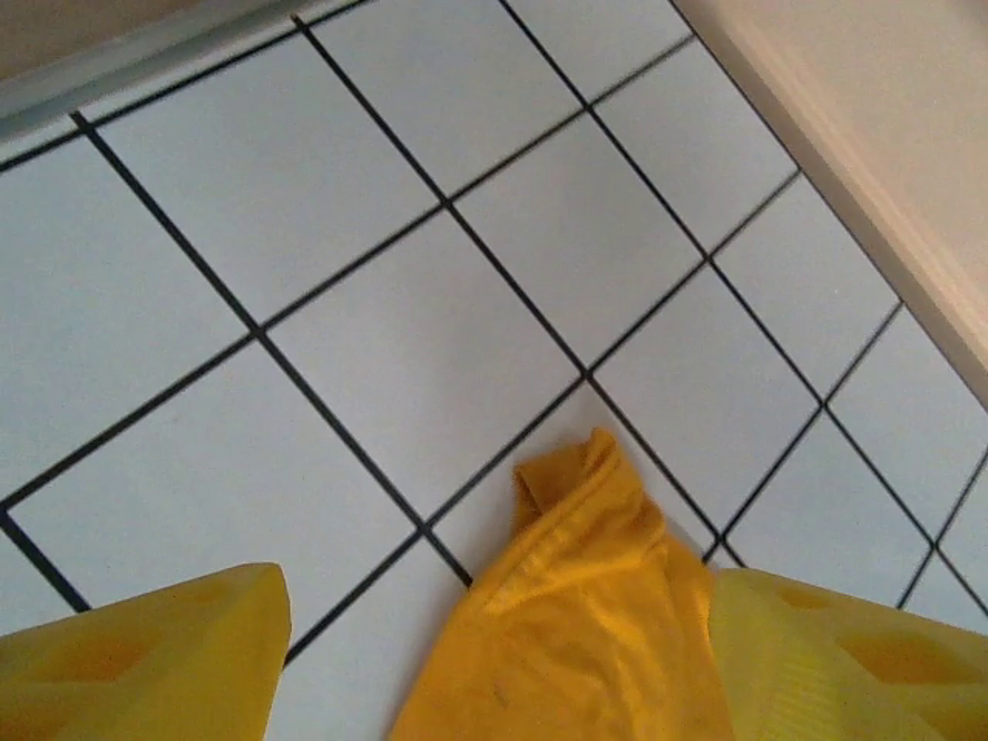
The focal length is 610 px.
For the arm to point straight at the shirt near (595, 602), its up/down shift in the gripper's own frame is 12 cm down.
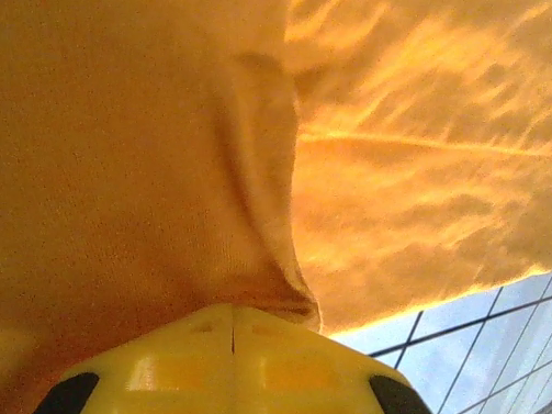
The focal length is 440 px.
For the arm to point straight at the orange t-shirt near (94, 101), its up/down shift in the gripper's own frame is 5 cm up.
